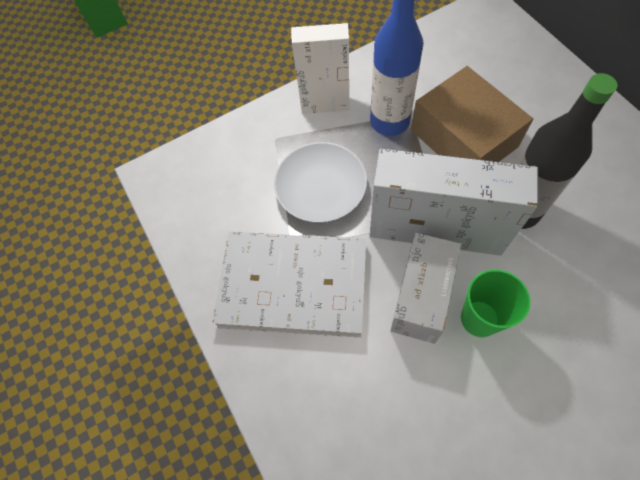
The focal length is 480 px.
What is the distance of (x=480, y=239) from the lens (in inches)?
29.40

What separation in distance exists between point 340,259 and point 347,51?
34.3 centimetres

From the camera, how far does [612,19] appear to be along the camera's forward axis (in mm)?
845

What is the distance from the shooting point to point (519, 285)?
0.660 metres

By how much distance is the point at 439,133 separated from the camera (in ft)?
2.712

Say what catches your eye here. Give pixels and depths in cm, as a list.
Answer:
- bottle [565, 144]: 61.6 cm

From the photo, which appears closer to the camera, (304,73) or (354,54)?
(304,73)

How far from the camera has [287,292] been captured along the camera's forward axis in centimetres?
75.1

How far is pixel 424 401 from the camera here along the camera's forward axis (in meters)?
0.700

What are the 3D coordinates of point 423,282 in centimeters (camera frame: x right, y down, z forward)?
(14.9, 6.1, 69.4)

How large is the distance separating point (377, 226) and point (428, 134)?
213mm

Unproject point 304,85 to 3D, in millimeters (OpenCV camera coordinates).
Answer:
(-28, -277, 862)

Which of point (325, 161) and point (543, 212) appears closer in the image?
point (543, 212)

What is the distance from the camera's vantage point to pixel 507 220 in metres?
0.679

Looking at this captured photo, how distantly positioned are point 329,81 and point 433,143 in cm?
21.6

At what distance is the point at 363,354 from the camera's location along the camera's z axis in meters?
0.733

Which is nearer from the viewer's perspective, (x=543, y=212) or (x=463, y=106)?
(x=543, y=212)

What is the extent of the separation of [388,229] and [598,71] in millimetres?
545
